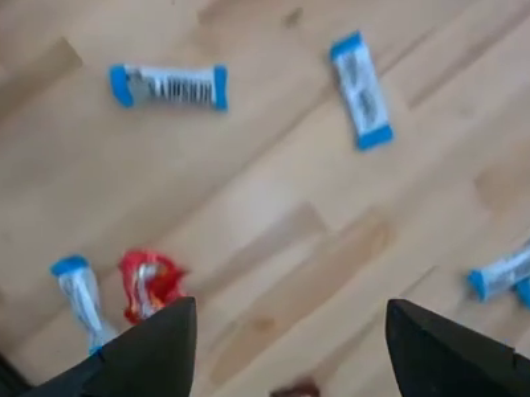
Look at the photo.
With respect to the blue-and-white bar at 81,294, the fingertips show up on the right side of the frame.
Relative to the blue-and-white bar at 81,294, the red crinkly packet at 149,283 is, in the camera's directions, 5.1 centimetres to the right, 0.8 centimetres up and 0.8 centimetres forward.
